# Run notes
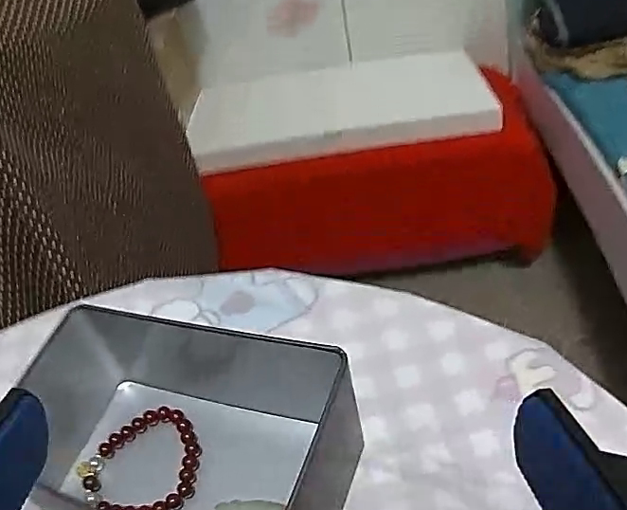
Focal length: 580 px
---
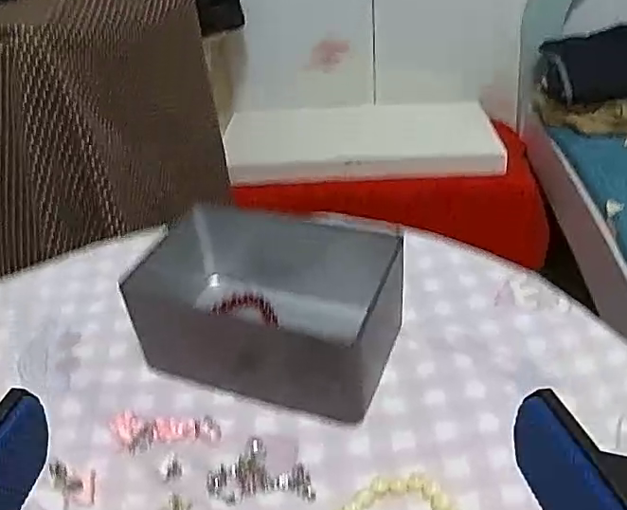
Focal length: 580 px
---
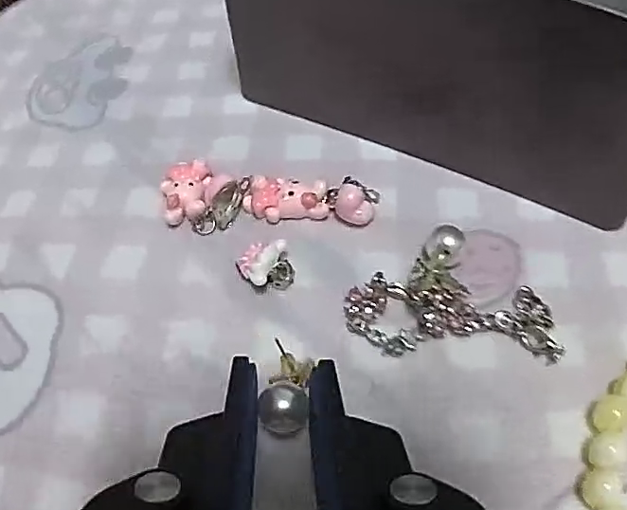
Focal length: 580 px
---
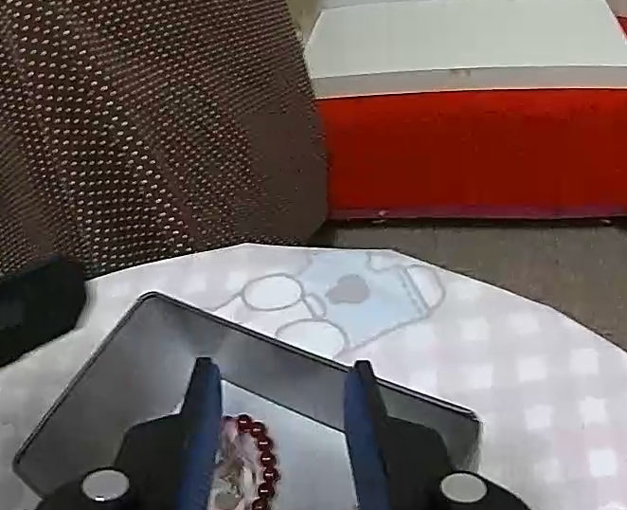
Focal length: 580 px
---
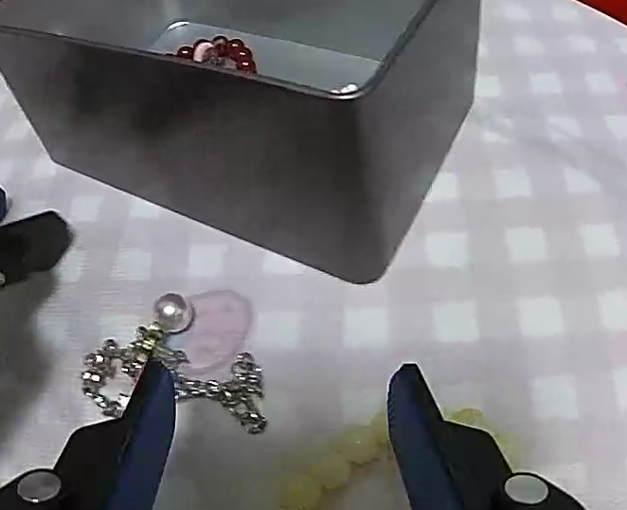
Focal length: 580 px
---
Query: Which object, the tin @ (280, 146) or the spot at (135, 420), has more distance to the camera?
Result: The tin @ (280, 146)
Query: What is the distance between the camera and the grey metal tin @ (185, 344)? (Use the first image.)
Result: 26.2cm
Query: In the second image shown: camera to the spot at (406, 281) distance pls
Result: 41.0cm
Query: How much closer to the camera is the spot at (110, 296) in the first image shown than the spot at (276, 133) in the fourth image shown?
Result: 53.1cm
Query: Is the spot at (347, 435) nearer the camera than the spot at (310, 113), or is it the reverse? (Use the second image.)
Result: The spot at (347, 435)
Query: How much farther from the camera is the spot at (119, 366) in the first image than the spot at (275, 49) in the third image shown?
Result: 12.2cm
